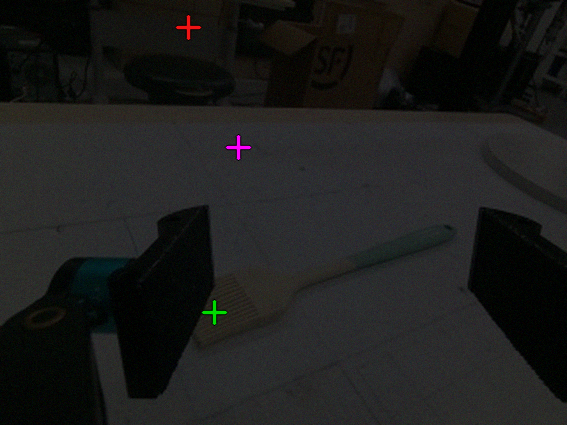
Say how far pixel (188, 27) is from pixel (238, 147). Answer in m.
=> Straight line: 1.729 metres.
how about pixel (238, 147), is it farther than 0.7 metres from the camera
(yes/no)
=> no
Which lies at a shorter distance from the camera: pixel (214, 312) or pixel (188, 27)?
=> It's pixel (214, 312).
